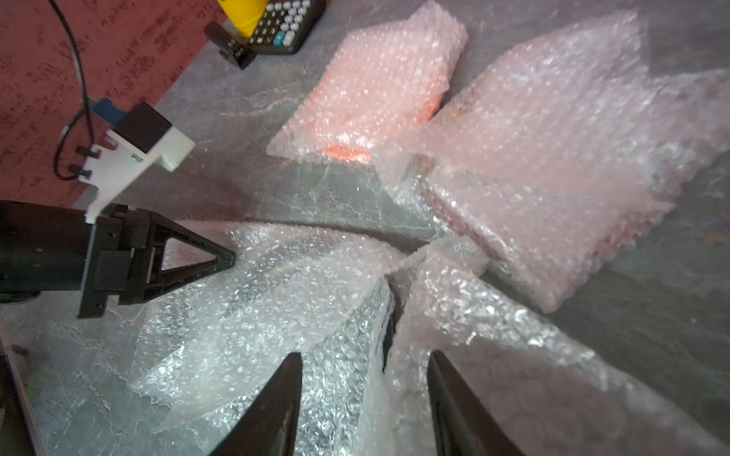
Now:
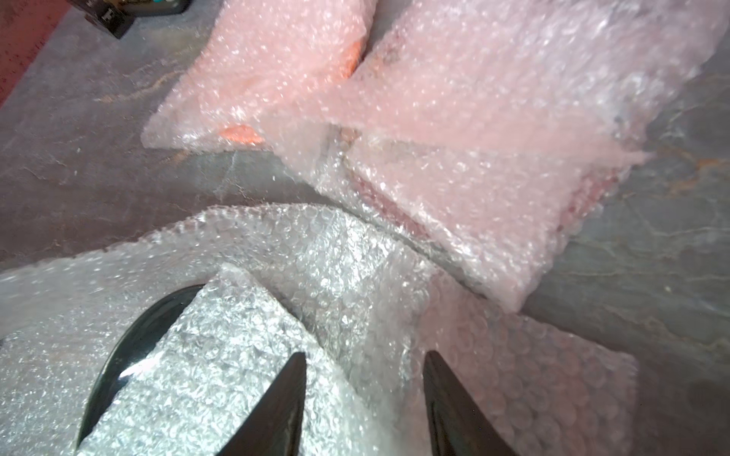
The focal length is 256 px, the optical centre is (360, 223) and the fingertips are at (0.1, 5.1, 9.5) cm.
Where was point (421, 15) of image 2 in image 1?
[494, 79]
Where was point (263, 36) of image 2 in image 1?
[365, 82]
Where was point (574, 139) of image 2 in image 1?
[614, 187]
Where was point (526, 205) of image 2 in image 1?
[569, 232]
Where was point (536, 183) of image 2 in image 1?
[579, 217]
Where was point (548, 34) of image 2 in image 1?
[600, 104]
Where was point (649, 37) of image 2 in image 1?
[686, 116]
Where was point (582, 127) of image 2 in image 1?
[622, 179]
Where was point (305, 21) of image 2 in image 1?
[399, 74]
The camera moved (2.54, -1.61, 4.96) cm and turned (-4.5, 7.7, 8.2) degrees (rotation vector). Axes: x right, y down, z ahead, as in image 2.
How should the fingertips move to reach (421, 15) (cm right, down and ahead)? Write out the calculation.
In image 1: (494, 79)
Lens distortion: small
With the camera's turn undone = (494, 79) rotated by (4.5, -7.7, -8.2) degrees = (436, 45)
Parallax in y = 45 − 15 = 30 px
Pixels from centre = 45 − 223 = -178 px
Depth = (focal length × move down − pixels from centre × move ahead) ÷ parallax = (256 × (-1.61) − (-178) × 4.96) ÷ 30 = (-412.16 − (-882.88)) ÷ 30 = 470.72 ÷ 30 = 15.7 cm
Right of the camera ≈ 3.8 cm
Down from the camera ≈ -12.0 cm
From the fingertips = (right, down, depth) − fingertips = (3.8, -12.0, 15.7) − (0.1, 5.1, 9.5) = (3.7, -17.1, 6.2) cm
If I closed now, would that point be between the fingertips? no
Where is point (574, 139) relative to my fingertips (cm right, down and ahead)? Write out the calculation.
In image 1: (614, 187)
Lens distortion: small
With the camera's turn undone = (614, 187) rotated by (4.5, -7.7, -8.2) degrees = (549, 141)
Parallax in x = 549 − 574 = -25 px
Pixels from centre = 549 − 360 = 189 px
Depth = (focal length × move right − pixels from centre × move ahead) ÷ parallax = (256 × 2.54 − 189 × 4.96) ÷ (-25) = (650.24 − 937.44) ÷ (-25) = -287.2 ÷ (-25) = 11.5 cm
Right of the camera ≈ 9.7 cm
Down from the camera ≈ -3.5 cm
From the fingertips = (right, down, depth) − fingertips = (9.7, -3.5, 11.5) − (0.1, 5.1, 9.5) = (9.6, -8.6, 2.0) cm
If I closed now, would that point be between the fingertips? no
